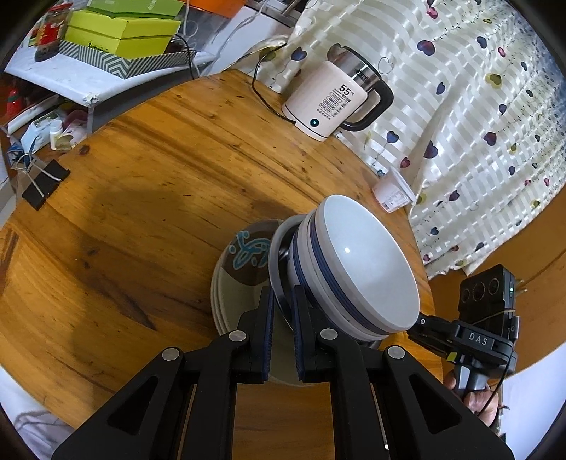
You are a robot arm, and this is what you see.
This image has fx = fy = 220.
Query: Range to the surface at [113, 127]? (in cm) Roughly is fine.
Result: 17 cm
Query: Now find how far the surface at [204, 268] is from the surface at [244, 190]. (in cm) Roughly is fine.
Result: 11 cm
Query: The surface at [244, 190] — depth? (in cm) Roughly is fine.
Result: 25 cm
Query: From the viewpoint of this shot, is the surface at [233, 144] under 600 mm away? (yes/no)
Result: Yes
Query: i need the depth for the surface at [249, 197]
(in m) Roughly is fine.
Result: 0.25 m
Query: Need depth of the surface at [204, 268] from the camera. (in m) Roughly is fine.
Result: 0.17 m
